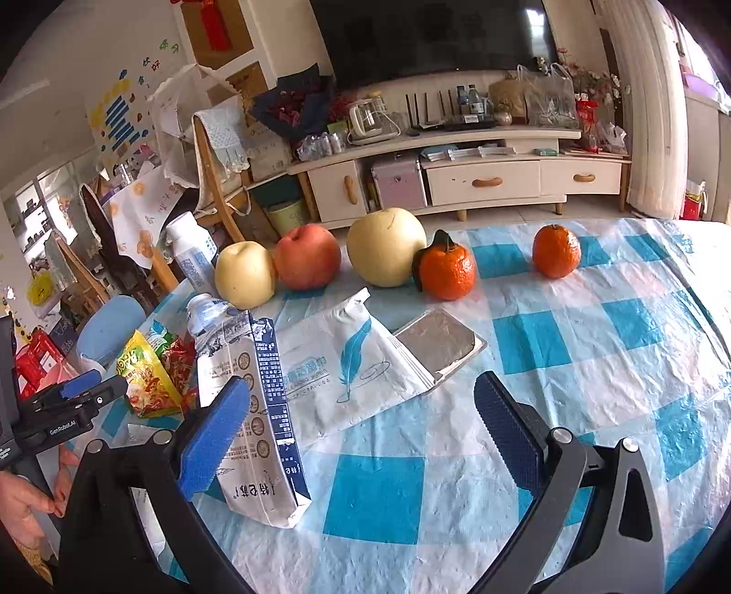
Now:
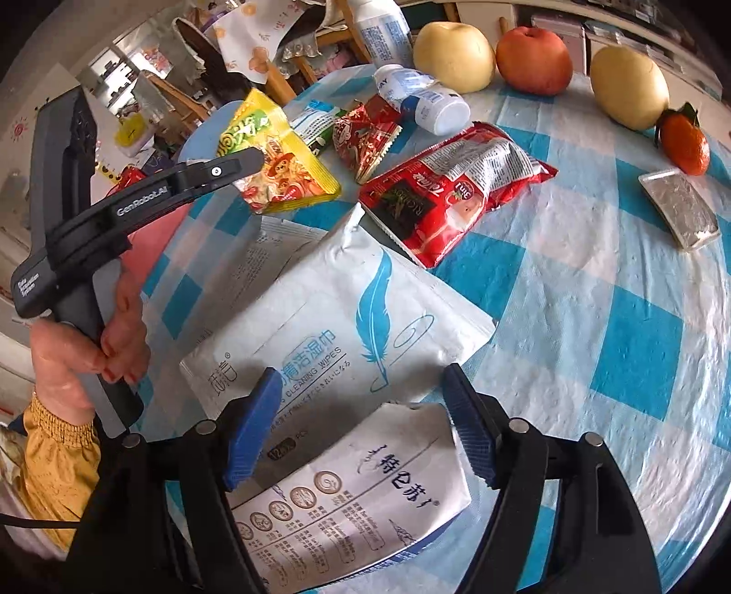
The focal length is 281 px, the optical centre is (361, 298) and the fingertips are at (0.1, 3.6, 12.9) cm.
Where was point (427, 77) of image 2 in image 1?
[221, 304]
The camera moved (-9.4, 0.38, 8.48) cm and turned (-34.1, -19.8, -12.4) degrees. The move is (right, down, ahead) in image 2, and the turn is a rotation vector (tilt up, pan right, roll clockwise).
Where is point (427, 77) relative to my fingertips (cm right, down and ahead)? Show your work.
In image 1: (221, 304)
Lens distortion: too large to triangulate
Depth by eye ≈ 18.1 cm
Right of the camera ≈ 5.7 cm
Down from the camera ≈ -19.0 cm
Offset = (right, down, depth) - fingertips = (5.7, -19.0, 18.1) - (0.1, 3.6, 12.9) = (5.6, -22.6, 5.2) cm
If I closed now, would that point be between the fingertips? no
